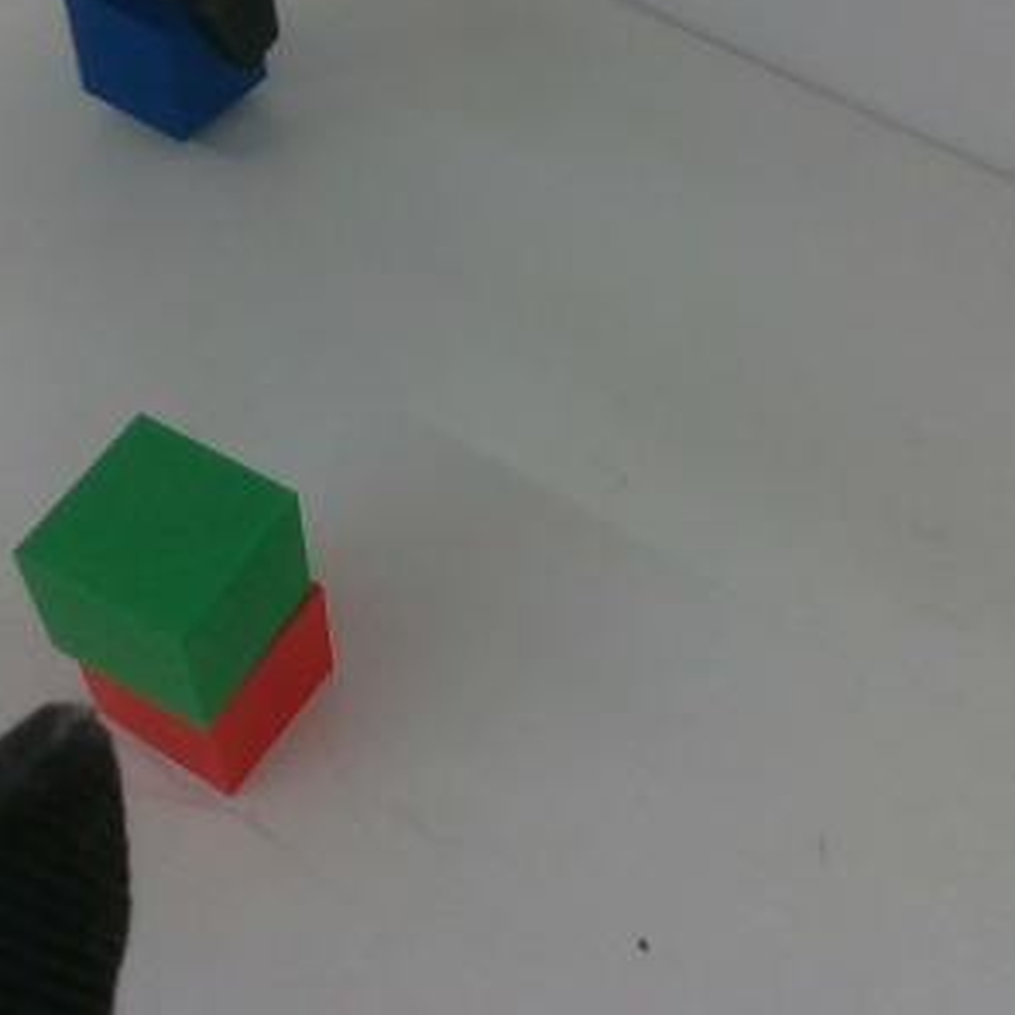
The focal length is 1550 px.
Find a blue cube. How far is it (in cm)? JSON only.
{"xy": [156, 70], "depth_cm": 57.4}
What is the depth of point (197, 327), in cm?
55.4
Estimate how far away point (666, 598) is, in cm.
49.8
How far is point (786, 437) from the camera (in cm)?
53.9
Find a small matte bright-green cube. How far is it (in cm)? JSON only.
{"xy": [162, 567], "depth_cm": 38.5}
